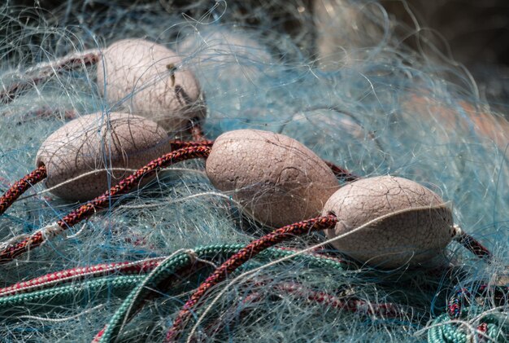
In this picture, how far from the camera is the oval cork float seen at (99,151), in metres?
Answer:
0.825 m
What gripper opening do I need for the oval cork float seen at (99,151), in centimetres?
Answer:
6.1 cm
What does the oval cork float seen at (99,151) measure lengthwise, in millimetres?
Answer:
105 mm
